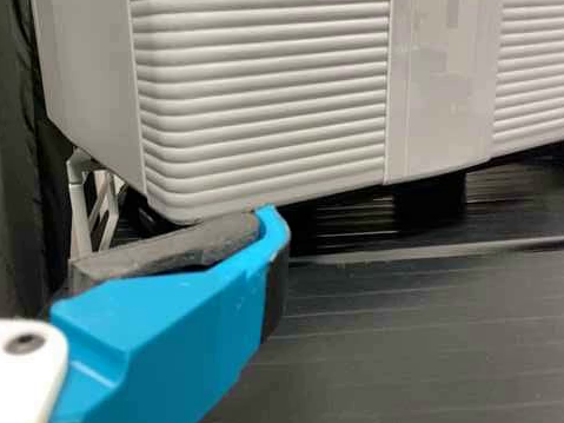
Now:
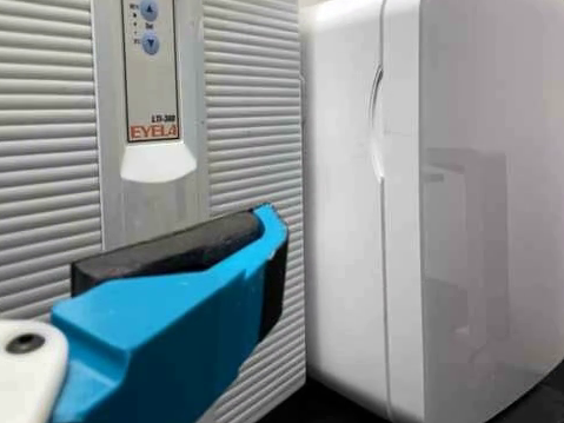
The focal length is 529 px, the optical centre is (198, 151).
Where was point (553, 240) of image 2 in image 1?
out of view
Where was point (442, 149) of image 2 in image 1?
out of view
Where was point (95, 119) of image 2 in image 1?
out of view
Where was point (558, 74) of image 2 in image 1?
out of view
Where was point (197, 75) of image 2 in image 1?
out of view
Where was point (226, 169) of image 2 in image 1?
out of view
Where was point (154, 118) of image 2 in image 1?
out of view
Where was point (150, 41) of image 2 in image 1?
out of view
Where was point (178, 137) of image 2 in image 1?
out of view
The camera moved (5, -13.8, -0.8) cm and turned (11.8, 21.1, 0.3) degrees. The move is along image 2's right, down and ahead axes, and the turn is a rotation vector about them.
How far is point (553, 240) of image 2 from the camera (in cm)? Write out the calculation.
In image 1: out of view, so can't triangulate
Depth by eye ≈ 41.1 cm
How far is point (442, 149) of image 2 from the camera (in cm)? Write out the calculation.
In image 1: out of view, so can't triangulate
Depth by eye ≈ 33.6 cm
